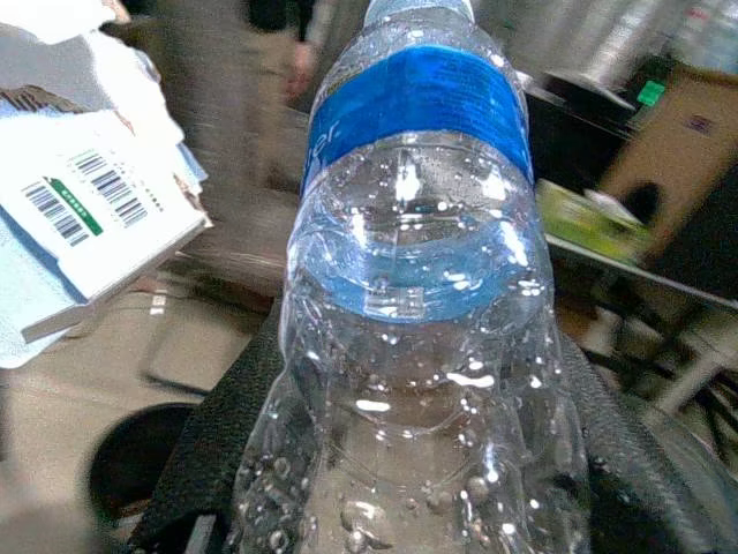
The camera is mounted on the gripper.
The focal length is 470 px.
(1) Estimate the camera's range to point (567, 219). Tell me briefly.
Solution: Roughly 83.9cm.
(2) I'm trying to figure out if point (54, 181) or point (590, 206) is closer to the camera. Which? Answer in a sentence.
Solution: Pretty sure it's point (54, 181).
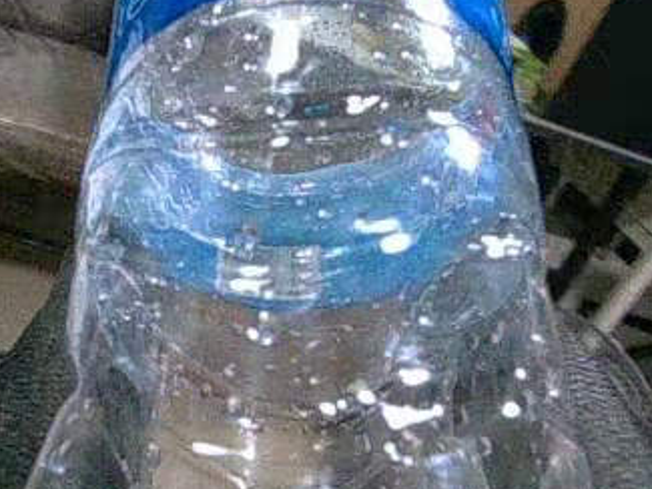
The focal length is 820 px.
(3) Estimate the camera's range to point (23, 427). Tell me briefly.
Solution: Roughly 6.5cm.
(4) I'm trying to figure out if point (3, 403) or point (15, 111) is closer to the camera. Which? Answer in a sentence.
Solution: Pretty sure it's point (3, 403).
